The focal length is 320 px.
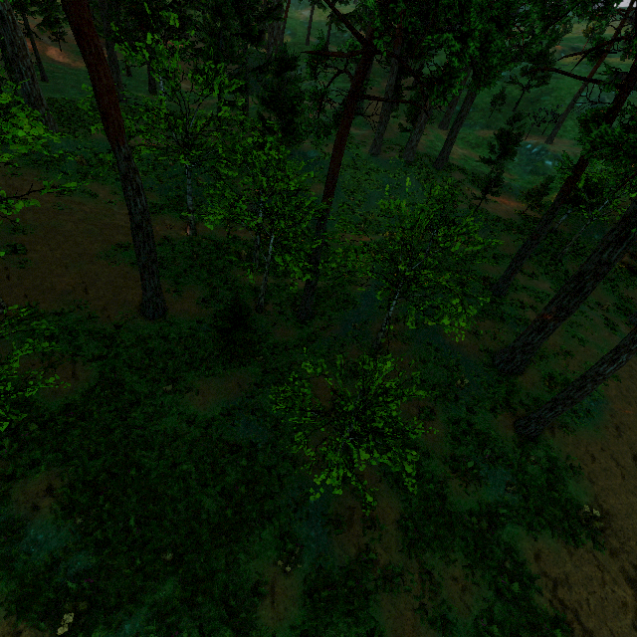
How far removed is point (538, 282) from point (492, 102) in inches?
1335

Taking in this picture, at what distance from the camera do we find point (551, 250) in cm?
2372

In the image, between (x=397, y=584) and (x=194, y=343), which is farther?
(x=194, y=343)

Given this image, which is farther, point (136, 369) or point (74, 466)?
point (136, 369)

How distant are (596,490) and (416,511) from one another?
742cm

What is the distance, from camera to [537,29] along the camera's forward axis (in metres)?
13.8

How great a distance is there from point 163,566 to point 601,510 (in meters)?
14.8

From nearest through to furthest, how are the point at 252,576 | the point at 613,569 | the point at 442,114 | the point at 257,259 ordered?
the point at 252,576 → the point at 613,569 → the point at 257,259 → the point at 442,114

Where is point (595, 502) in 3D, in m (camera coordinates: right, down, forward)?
(10.26, 6.80, 11.79)

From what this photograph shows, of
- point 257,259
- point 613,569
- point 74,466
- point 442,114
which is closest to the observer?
point 74,466

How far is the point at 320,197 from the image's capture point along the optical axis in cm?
2555

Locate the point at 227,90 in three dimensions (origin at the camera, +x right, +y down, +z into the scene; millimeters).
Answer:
(-4955, -12428, 17328)

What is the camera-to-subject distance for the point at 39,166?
19.9m

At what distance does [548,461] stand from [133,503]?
14.8 m

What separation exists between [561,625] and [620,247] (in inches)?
453

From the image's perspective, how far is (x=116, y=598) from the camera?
7852 millimetres

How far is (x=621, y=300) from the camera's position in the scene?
21.3m

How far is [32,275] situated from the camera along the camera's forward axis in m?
14.4

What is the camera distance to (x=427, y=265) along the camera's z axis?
14.9m

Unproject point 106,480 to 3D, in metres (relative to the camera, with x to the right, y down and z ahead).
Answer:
(-6.42, 4.91, 9.66)

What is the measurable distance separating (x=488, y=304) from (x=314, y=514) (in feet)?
48.1

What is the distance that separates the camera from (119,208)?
19.9 metres

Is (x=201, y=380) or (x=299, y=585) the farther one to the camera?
(x=201, y=380)
